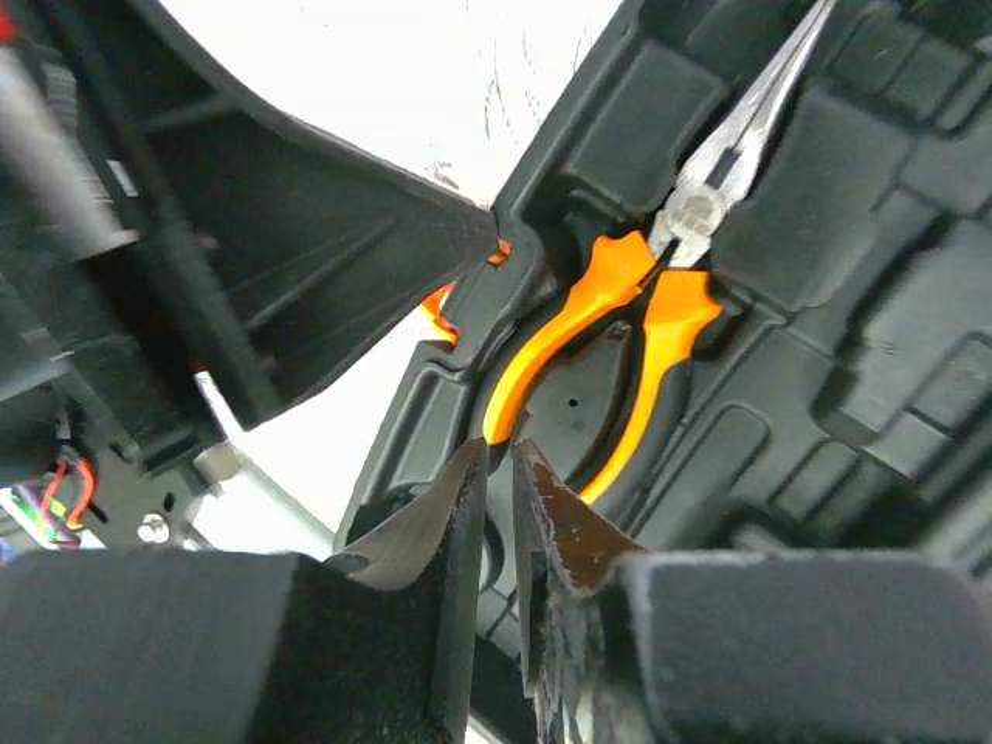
gripper needs to avoid the tool case near [834, 427] — move left or right? Format: JSON
Answer:
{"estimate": "left"}
The pliers near [718, 174] must be brought in line with the gripper. Does it move left or right in the image? Format: JSON
Answer:
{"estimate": "left"}
Using the pliers near [718, 174] as the origin, is the tool case near [834, 427] up or down along the image's vertical axis? Format: JSON
Answer:
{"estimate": "down"}
Will moving the gripper forward by 29 millimeters undershoot the pliers near [718, 174] at the fingertips? Format: JSON
Answer:
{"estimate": true}
